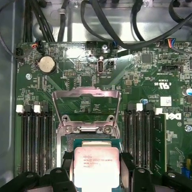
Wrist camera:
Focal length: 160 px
How far off is the cpu at <96, 165> from whoever took this picture (cm)? Number only.
=> 14.4
Estimate the camera's range to the open motherboard socket at <89, 139>. (in cm) Number only.
=> 15.3
I'd like the distance from the camera to point <55, 37>. (in cm) Number only.
=> 21.6
Judging from the image, how far is point <142, 178> from the open motherboard socket at <89, 139> (cm)? Number only.
=> 6.7
What's the camera depth reading for point <177, 87> (cm)? Number only.
=> 19.9
Check: point <62, 41> nearer than 10 centimeters to camera? (yes/no)
=> no
Work out how far point <28, 147> is from the camera's viewpoint. (in cm) Number only.
=> 18.9
What depth does the camera see point <68, 57> at (cm)? Number only.
=> 19.8
